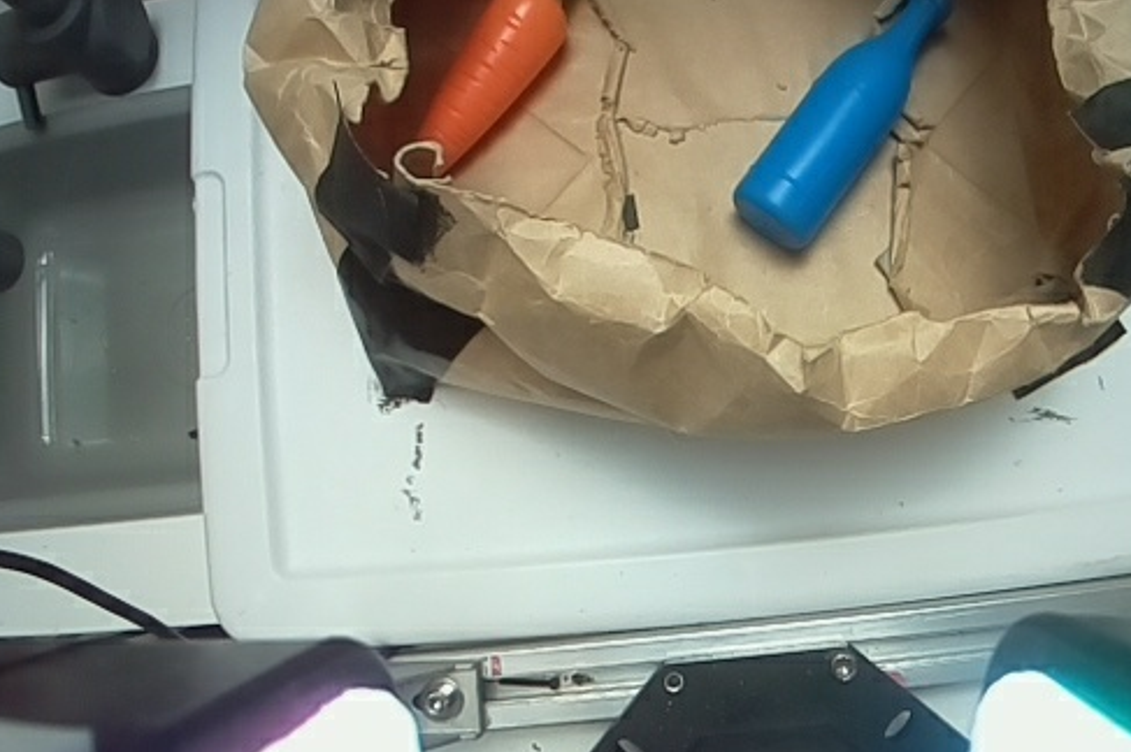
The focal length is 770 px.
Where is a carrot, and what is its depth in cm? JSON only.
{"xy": [493, 66], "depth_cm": 28.0}
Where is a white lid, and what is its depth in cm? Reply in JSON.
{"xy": [730, 509], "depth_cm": 28.9}
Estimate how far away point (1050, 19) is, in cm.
20.2
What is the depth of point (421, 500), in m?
0.29
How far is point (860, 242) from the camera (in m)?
0.29
